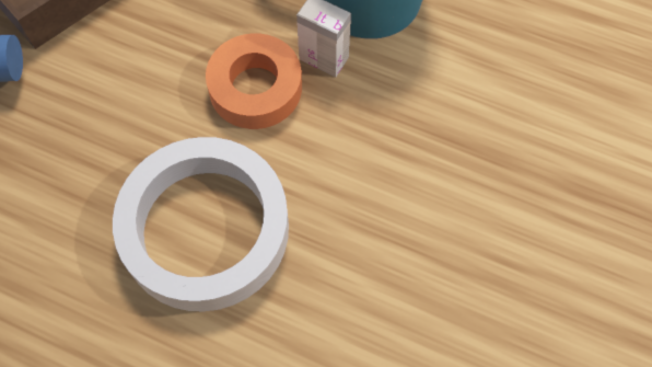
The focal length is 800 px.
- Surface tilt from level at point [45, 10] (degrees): 89 deg
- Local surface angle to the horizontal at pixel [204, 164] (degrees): 90 deg
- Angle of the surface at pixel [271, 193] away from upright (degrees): 90 deg
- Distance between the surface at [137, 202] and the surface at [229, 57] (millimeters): 115 millimeters
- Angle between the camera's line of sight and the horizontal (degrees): 67 deg
